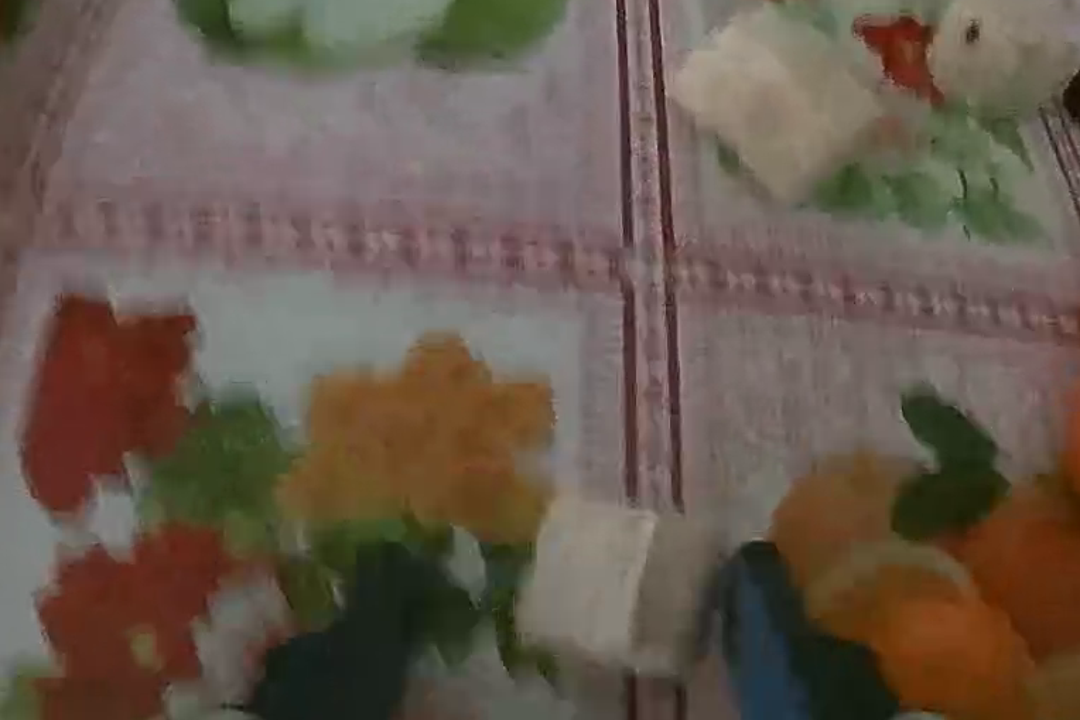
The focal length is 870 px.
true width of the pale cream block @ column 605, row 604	24 mm
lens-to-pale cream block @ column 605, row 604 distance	109 mm
